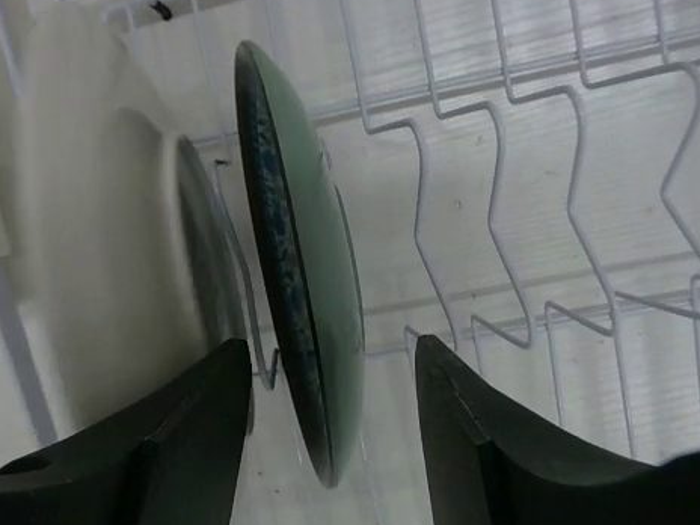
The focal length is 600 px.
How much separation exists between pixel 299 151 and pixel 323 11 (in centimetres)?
14.2

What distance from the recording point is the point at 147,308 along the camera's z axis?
0.13 meters

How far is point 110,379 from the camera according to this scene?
125mm

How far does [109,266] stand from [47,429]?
9.0 centimetres

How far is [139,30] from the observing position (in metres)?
0.27

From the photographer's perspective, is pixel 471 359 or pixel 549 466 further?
pixel 471 359

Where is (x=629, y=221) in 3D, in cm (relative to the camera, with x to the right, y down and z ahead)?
(12.6, -1.9, 26.6)

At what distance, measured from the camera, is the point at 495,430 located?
0.08 meters

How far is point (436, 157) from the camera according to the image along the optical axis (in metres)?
0.27

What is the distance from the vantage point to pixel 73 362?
121 mm

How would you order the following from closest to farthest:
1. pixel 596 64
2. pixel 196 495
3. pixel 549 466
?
pixel 549 466, pixel 196 495, pixel 596 64

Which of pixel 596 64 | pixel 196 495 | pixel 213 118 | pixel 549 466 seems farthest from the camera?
pixel 213 118

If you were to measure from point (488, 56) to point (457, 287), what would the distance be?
0.10 metres

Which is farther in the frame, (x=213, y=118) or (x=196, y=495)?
(x=213, y=118)

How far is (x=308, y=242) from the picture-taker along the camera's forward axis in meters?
0.14

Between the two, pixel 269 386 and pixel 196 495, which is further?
pixel 269 386

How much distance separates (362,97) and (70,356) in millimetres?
182

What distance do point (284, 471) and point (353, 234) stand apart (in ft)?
0.43

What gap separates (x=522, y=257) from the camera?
0.27 metres

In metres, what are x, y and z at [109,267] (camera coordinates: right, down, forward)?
(-0.052, 0.001, 0.129)

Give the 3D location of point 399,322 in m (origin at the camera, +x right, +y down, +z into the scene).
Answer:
(0.024, 0.029, 0.288)

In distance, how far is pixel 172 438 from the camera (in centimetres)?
8.6
